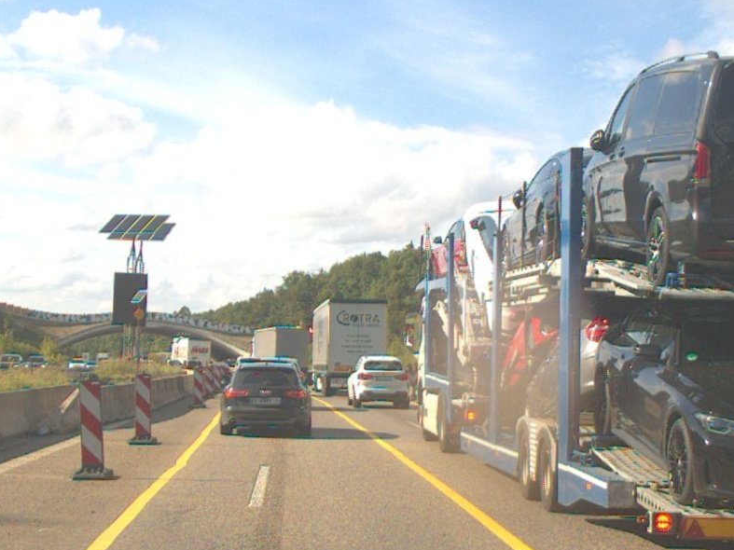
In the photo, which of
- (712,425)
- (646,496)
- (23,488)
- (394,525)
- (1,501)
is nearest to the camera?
(712,425)

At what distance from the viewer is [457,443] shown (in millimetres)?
24983

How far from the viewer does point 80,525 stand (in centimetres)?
1366

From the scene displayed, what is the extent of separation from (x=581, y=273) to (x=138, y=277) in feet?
161

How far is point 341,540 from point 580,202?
3.86 m

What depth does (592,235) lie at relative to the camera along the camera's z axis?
14.3 m

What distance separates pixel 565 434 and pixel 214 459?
891cm

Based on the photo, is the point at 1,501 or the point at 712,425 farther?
the point at 1,501

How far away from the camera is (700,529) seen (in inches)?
418

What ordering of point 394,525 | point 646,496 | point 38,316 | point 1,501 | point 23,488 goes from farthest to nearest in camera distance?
1. point 38,316
2. point 23,488
3. point 1,501
4. point 394,525
5. point 646,496

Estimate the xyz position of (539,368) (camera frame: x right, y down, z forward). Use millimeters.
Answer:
(2201, 1149, 19272)

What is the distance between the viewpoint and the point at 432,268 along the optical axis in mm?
27879

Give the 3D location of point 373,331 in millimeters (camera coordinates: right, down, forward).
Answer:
(302, 2345, 65061)

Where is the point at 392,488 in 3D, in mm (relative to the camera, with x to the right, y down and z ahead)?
(312, 2462, 18140)

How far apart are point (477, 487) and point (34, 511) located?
597cm

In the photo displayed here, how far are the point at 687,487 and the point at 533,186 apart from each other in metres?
6.63

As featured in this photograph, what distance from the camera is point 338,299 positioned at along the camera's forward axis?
6502 centimetres

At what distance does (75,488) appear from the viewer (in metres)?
17.4

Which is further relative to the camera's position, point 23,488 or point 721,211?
point 23,488

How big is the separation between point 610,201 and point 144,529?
238 inches

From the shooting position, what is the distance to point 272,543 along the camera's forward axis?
1254 centimetres

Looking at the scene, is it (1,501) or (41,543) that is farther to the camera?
(1,501)

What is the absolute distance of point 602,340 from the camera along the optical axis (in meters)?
15.9
